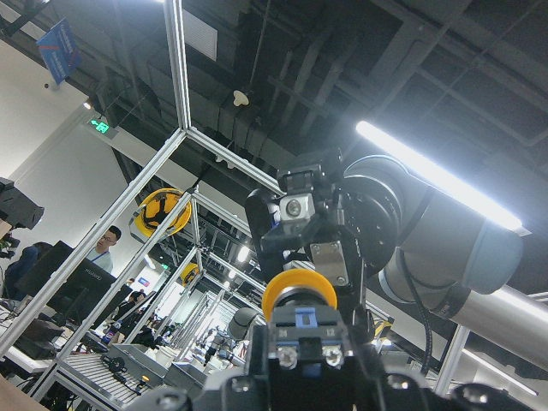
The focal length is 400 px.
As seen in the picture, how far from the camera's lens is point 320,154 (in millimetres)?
259

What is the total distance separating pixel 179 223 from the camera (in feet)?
6.700

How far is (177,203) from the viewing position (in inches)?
76.55

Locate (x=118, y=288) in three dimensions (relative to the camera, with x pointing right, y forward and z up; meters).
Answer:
(-0.710, 1.789, -0.369)

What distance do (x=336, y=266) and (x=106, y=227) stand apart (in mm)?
1124

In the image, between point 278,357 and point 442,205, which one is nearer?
point 278,357

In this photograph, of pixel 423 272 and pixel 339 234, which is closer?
pixel 339 234

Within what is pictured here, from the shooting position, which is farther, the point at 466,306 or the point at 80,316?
the point at 80,316

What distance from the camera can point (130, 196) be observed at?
50.04 inches

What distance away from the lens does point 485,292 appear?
418 mm

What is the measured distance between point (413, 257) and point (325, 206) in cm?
23.0

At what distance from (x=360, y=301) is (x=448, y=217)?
196 mm

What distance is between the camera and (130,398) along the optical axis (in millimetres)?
1769

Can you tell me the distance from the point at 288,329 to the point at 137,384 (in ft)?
7.186

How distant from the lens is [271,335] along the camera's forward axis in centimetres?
13.5

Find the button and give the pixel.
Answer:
[300, 294]

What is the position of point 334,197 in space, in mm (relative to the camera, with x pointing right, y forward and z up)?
(39, 264, 6)

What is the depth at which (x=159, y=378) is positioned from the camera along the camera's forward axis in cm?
215.2
